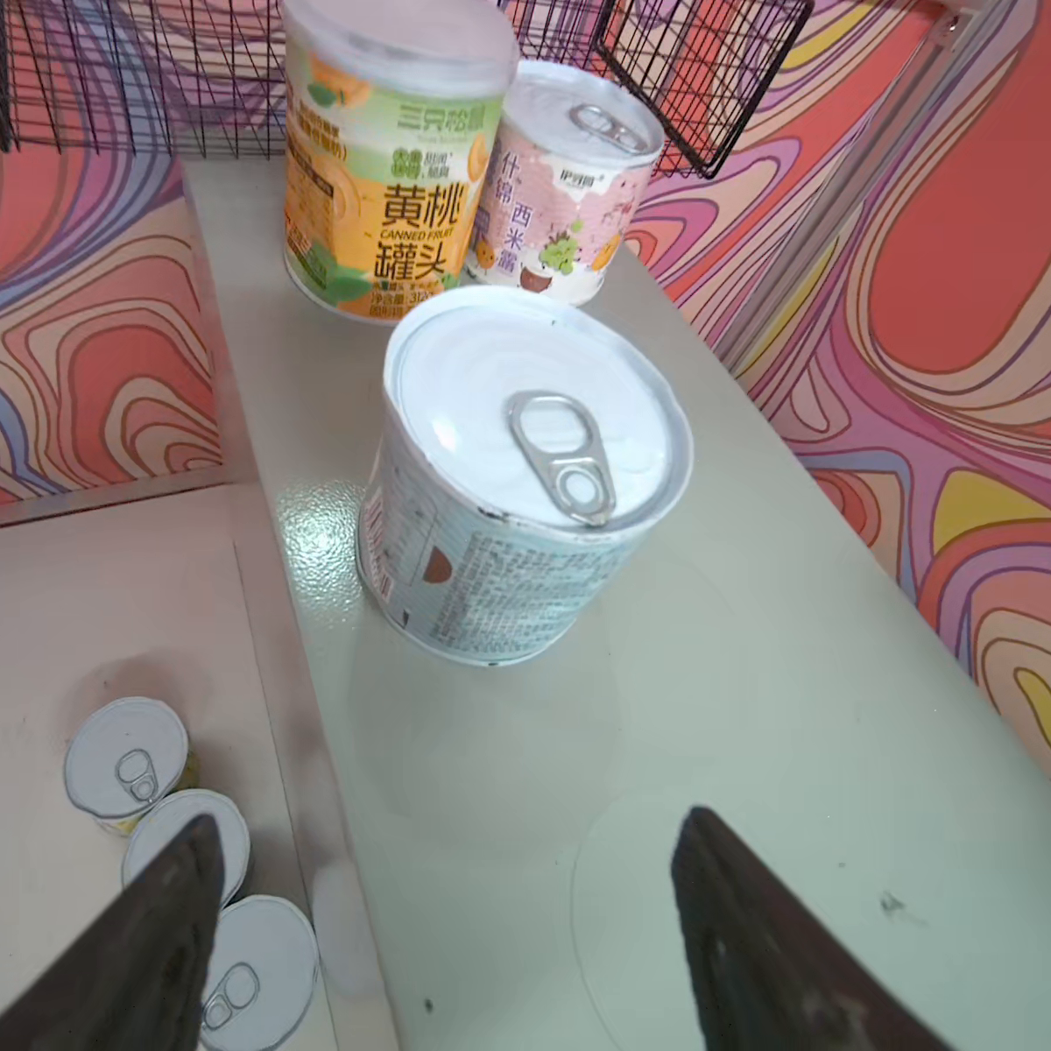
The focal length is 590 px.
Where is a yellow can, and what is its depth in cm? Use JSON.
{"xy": [401, 71], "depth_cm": 16.9}
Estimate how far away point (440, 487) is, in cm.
12.1
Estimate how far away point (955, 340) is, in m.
0.613
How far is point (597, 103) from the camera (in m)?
0.244
